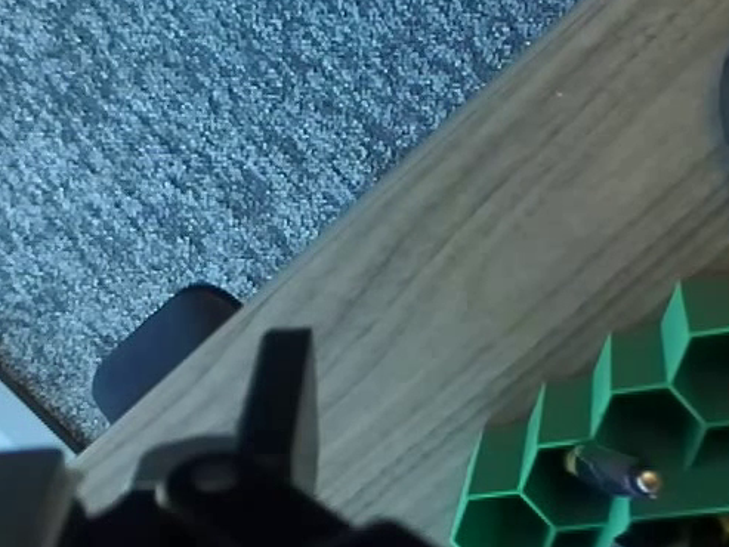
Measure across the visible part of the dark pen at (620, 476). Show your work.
True size ≈ 2.5 cm
Edge pixels: (565, 455), (658, 490)
Size in the image = √((658 - 565)² + (490 - 455)²) = 99 px
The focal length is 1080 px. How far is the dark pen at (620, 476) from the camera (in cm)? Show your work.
Distance = focal length × true size / size in the image = 1080 × 2.5 / 99 = 27.3 cm
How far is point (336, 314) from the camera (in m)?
0.334
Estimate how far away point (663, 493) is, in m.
0.267
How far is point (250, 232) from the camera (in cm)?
112.1
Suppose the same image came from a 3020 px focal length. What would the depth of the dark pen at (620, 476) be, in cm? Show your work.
Distance = focal length × true size / size in the image = 3020 × 2.5 / 99 = 76.3 cm
